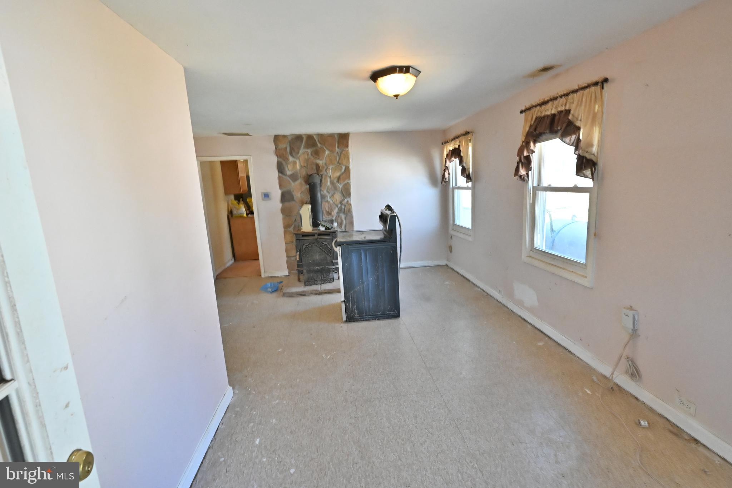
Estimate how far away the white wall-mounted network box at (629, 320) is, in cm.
237.7
